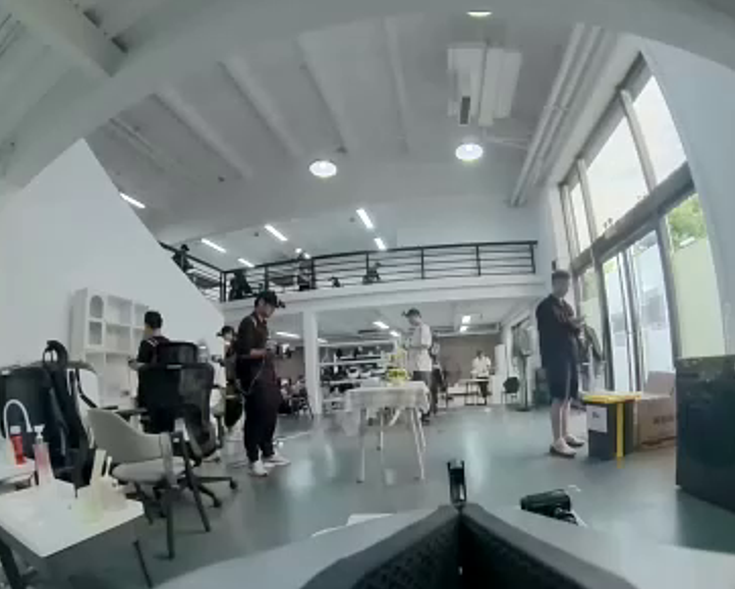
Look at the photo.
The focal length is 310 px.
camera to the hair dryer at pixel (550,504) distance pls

Roughly 47.6 cm from the viewpoint.

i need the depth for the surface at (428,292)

That's 622.2 cm.

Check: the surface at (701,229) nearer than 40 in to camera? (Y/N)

N

